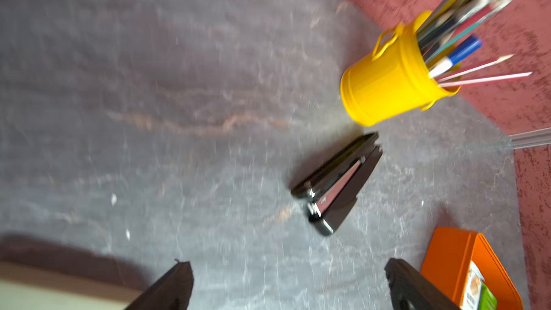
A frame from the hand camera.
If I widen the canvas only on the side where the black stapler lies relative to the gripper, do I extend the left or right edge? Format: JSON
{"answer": "right"}

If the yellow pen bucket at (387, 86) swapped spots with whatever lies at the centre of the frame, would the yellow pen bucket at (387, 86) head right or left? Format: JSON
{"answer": "left"}

